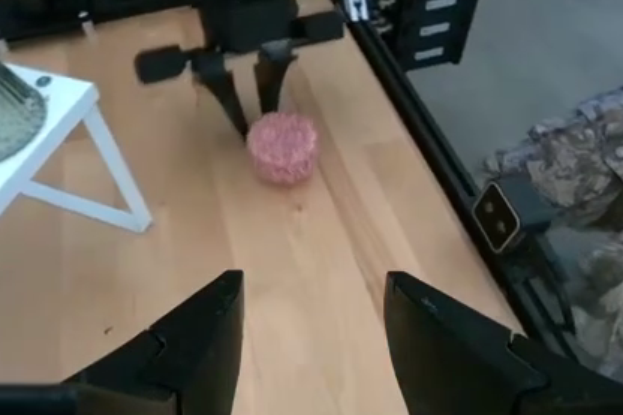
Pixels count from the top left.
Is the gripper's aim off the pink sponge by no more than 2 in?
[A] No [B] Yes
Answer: B
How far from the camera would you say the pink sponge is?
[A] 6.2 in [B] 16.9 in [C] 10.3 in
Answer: B
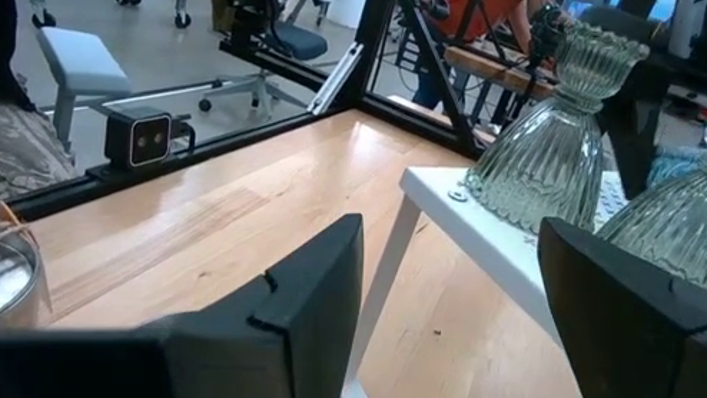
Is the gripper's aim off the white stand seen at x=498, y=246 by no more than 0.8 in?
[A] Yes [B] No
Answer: B
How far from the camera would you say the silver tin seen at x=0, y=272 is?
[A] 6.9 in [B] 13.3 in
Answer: A
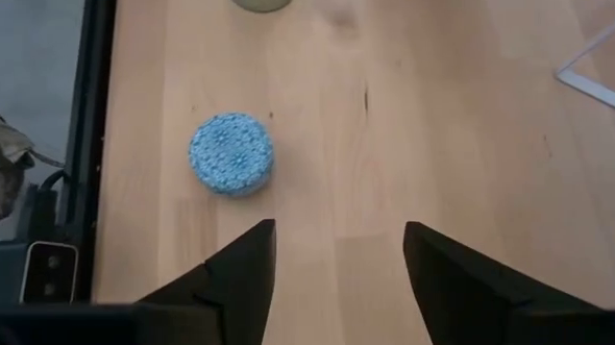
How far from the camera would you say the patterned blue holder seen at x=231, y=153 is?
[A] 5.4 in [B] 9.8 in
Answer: B
